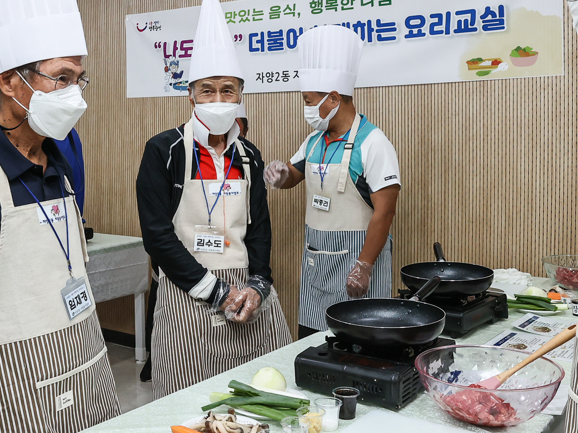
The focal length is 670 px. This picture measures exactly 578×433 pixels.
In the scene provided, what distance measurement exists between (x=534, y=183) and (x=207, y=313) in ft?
6.06

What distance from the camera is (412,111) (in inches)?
147

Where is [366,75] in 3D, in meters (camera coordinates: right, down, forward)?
(0.44, -0.81, 3.81)

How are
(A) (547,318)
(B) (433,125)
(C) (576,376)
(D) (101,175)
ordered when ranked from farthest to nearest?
(D) (101,175), (B) (433,125), (A) (547,318), (C) (576,376)

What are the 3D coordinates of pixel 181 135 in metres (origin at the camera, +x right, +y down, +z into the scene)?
(-0.45, -0.33, 2.72)

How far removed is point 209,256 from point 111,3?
290cm

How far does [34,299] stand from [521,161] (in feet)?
8.56

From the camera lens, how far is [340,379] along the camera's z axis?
1.73m

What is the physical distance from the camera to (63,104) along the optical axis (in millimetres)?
1700

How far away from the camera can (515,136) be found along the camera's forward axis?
3489mm

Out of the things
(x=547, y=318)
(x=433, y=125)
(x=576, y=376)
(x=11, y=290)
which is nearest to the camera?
(x=576, y=376)

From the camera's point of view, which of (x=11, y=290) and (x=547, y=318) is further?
(x=547, y=318)

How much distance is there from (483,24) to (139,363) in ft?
10.1

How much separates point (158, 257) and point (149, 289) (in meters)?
2.37

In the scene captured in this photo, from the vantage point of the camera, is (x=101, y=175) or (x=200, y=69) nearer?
(x=200, y=69)

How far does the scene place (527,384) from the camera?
1.79 meters

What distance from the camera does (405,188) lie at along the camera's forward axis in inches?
150

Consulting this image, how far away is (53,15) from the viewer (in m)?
1.75

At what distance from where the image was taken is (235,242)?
278cm

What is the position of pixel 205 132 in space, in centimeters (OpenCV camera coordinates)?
(-35, -35, 274)

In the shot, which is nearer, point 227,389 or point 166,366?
point 227,389

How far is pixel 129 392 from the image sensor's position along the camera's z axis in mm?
4160

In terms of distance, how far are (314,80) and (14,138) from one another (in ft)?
5.87
